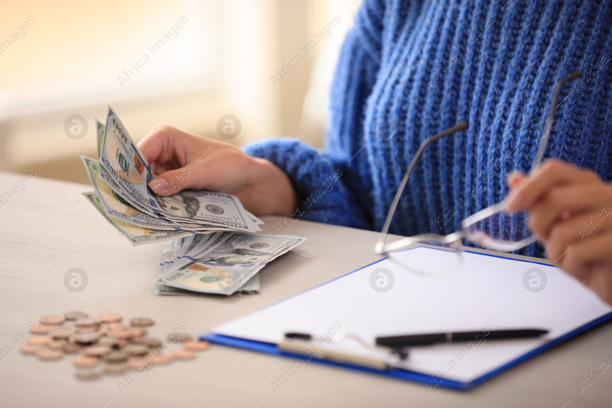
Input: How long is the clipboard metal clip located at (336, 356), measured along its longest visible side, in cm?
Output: about 8.4cm
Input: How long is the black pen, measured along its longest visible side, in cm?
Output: about 11.6cm
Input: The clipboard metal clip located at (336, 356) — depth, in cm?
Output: about 55.1cm
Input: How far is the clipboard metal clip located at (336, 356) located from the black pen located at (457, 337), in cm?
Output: about 8.4cm
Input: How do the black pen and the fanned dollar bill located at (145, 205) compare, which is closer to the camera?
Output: the black pen
